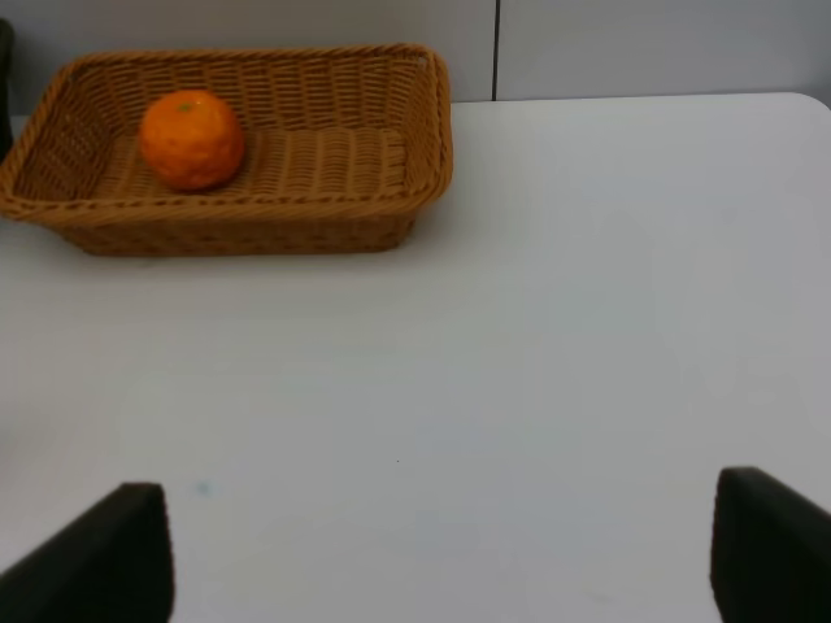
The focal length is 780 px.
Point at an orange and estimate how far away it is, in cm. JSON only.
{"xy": [191, 142], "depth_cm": 55.7}
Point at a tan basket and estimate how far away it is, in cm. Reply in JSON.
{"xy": [347, 123], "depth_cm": 63.8}
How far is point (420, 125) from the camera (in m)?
0.584
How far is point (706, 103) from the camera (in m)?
0.667
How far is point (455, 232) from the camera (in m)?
0.568
